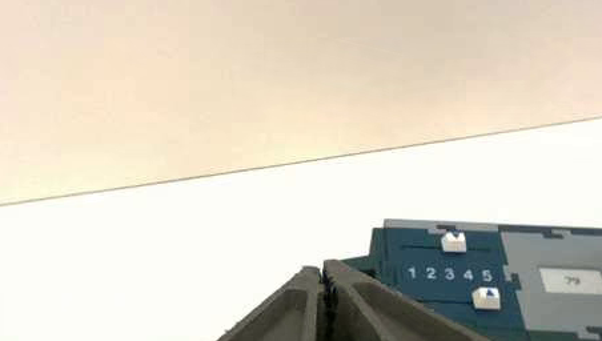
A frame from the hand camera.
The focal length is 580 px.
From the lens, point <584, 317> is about 43.5 cm away.
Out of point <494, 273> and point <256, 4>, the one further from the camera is point <256, 4>.
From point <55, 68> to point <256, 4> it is 20.3 cm.
